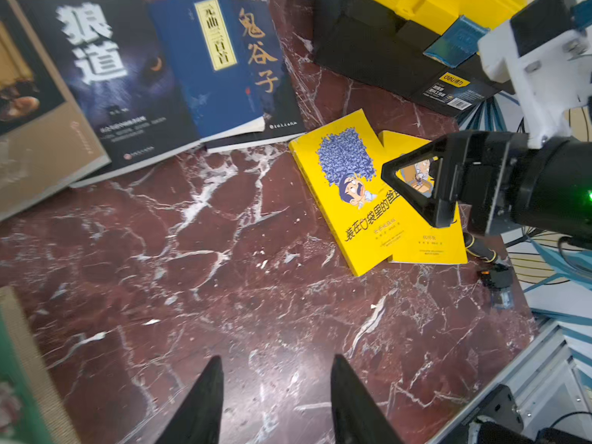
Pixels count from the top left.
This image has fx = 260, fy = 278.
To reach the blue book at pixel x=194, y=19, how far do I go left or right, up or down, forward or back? left by 10.6 cm; up by 15.6 cm; forward by 34.6 cm
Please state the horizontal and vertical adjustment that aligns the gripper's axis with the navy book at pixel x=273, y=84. left by 0.4 cm; up by 8.4 cm
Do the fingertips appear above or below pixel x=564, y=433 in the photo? above
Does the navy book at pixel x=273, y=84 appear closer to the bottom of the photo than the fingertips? no
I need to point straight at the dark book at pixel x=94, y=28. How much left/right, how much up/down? left by 21.2 cm; up by 14.0 cm
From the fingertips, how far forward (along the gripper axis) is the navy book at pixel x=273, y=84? 35.8 cm
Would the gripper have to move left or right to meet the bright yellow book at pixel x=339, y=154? right
